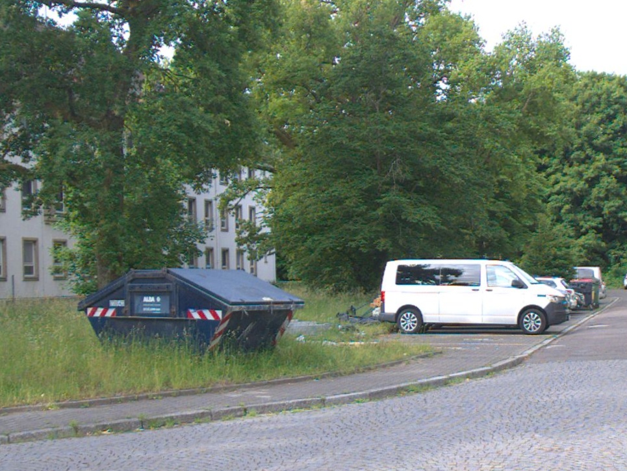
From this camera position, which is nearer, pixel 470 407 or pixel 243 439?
pixel 243 439

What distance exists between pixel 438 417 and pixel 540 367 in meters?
6.58

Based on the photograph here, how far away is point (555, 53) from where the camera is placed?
56.2m

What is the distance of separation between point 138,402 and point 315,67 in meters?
34.4

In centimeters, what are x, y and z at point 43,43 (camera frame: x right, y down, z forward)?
(-931, -631, 3713)

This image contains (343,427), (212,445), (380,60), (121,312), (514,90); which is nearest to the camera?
(212,445)

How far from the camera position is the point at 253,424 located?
11.8m

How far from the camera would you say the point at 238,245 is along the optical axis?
237 feet

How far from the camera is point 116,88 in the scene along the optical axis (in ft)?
107

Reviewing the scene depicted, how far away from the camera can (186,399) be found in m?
14.3

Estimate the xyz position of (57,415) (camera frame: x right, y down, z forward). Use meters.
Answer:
(-3.16, 2.12, 13.10)

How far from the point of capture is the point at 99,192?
106ft

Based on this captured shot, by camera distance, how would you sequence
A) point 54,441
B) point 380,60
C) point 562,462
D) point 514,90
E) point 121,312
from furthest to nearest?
point 514,90
point 380,60
point 121,312
point 54,441
point 562,462

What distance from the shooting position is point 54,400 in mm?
13854

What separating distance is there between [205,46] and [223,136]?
3.01 m

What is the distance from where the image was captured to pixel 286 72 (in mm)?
47408

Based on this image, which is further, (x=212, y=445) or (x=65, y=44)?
(x=65, y=44)

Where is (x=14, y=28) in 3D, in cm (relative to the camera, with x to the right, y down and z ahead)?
(-876, -579, 3162)

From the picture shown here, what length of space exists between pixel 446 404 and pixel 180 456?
422 cm

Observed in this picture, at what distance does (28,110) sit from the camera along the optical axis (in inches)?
1317

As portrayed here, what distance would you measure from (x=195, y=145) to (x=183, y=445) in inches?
910

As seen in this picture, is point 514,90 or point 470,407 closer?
point 470,407

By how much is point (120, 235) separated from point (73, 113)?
585 centimetres
